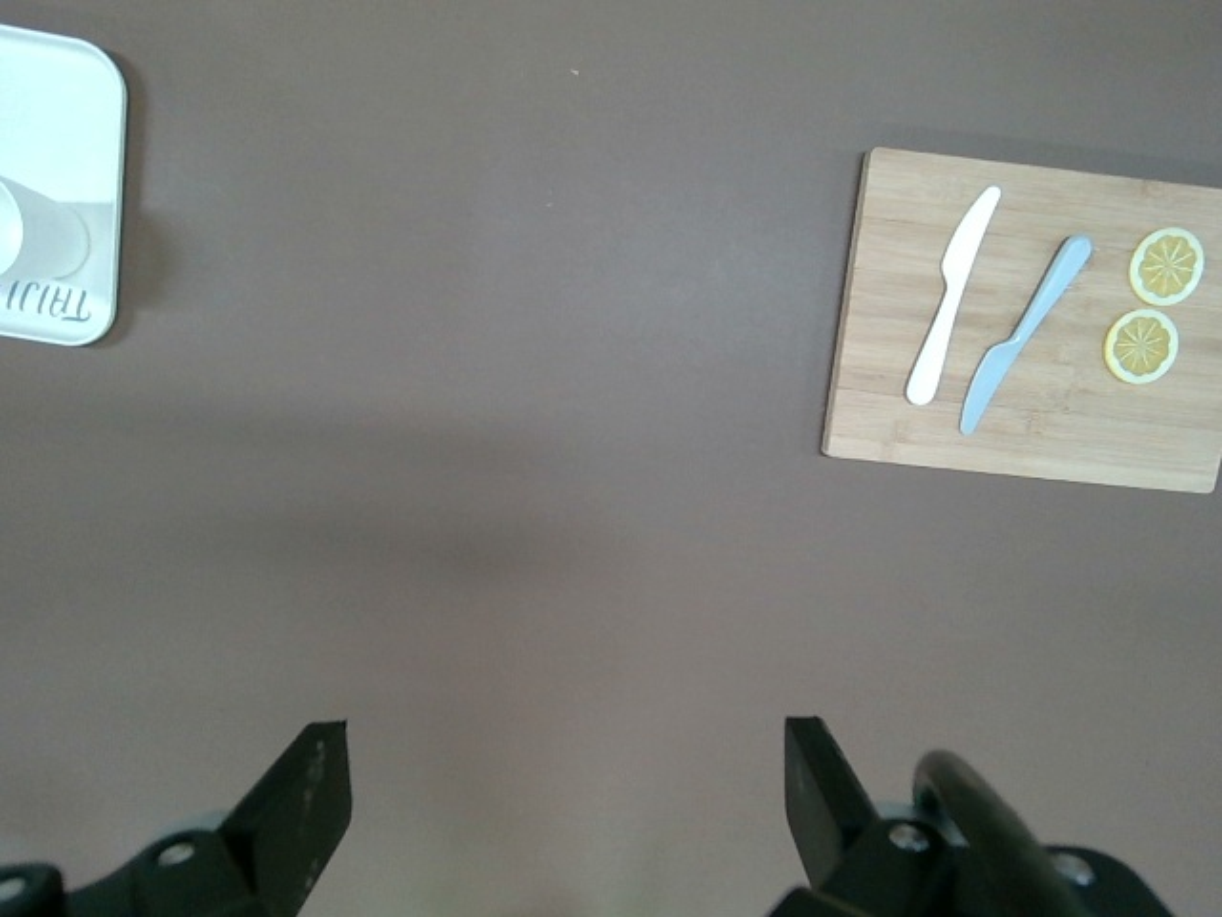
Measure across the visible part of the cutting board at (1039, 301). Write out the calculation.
True span ≈ 23.9 cm
Edge pixels: (1019, 474), (1055, 171)
Apparent span = sqrt((1055 - 1019)^2 + (474 - 171)^2) = 305 px
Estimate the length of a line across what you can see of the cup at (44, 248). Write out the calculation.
True span ≈ 5.6 cm
Edge pixels: (44, 197), (44, 277)
Apparent span = 277 - 197 = 80 px
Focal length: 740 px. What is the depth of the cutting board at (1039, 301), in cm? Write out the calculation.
Depth = focal length * true span / apparent span = 740 * 23.9 / 305 = 58.0 cm
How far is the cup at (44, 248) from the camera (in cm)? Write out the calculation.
Depth = focal length * true span / apparent span = 740 * 5.6 / 80 = 51.8 cm
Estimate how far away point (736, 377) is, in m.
0.593
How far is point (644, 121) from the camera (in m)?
0.559
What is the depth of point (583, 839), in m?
0.656
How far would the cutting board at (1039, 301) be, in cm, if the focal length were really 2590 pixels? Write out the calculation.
Depth = focal length * true span / apparent span = 2590 * 23.9 / 305 = 203.0 cm
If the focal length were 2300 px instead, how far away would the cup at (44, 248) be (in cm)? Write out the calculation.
Depth = focal length * true span / apparent span = 2300 * 5.6 / 80 = 161.0 cm
